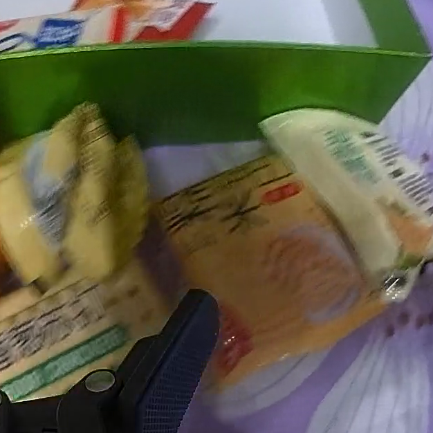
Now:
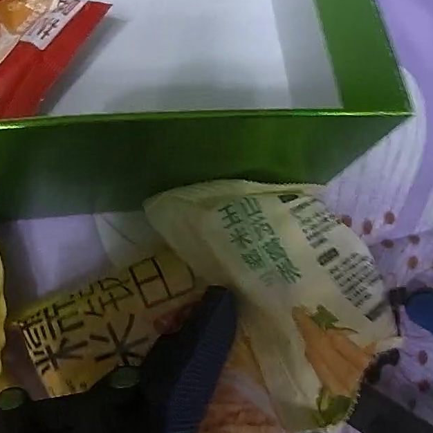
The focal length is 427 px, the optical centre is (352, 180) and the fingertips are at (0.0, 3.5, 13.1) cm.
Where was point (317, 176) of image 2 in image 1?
[372, 117]
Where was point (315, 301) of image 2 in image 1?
[391, 197]
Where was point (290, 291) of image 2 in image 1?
[372, 189]
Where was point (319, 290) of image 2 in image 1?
[392, 192]
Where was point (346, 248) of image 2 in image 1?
[409, 170]
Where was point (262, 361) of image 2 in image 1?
[351, 232]
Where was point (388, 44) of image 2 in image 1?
[414, 19]
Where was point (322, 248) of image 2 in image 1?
[391, 168]
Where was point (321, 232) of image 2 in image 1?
[390, 158]
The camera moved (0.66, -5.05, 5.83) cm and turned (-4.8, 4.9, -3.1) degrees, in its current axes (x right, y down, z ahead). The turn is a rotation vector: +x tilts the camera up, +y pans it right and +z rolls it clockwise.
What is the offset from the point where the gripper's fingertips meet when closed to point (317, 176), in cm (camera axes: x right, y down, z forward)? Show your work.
Same point in image 1: (372, 117)
Lens distortion: small
Without the rotation = (372, 117) rotated by (4.8, -4.9, 3.1) degrees = (340, 80)
Disparity in y = 80 − 176 = -96 px
Pixels from centre = 80 − 180 = -100 px
Depth = (focal length × move down − pixels from centre × move ahead) / disparity = (427 × (-5.05) − (-100) × 5.83) / (-96) = (-2156.35 − (-583)) / (-96) = -1573.35 / (-96) = 16.4 cm
Right of the camera = (x − centre x) × depth / focal length = (317 − 352) × 16.4 / 427 = -1.3 cm
Down from the camera = (y − centre y) × depth / focal length = (176 − 180) × 16.4 / 427 = -0.2 cm
From the fingertips = (right, down, depth) − fingertips = (-1.3, -0.2, 16.4) − (0.0, 3.5, 13.1) = (-1.3, -3.7, 3.3) cm
If I closed now, would that point be between the fingertips? no
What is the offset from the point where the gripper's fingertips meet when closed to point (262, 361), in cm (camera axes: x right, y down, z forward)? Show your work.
Same point in image 1: (351, 232)
Lens distortion: too large to triangulate
Estimated depth ≈ 11.4 cm
Right of the camera ≈ -2.6 cm
Down from the camera ≈ 5.2 cm
From the fingertips = (right, down, depth) − fingertips = (-2.6, 5.2, 11.4) − (0.0, 3.5, 13.1) = (-2.6, 1.7, -1.7) cm
If I closed now, would that point be between the fingertips? maybe
